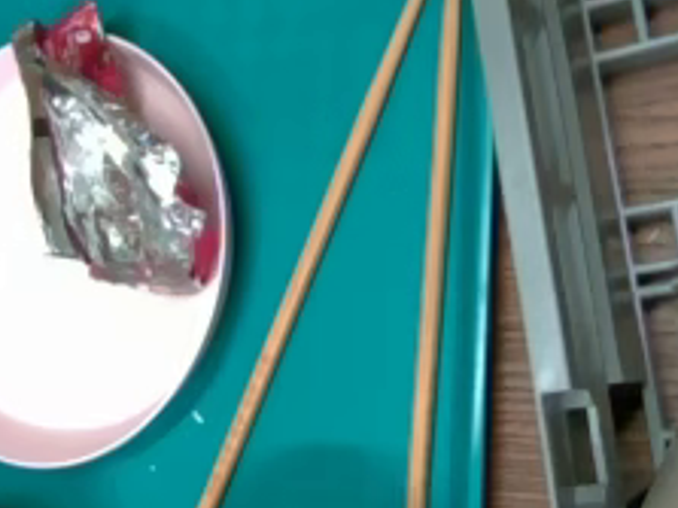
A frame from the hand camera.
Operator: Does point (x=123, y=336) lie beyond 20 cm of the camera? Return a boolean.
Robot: true
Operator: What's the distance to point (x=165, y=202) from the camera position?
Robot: 37.1 cm
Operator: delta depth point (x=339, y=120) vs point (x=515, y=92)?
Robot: 13.3 cm
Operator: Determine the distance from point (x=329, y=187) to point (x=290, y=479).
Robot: 11.2 cm
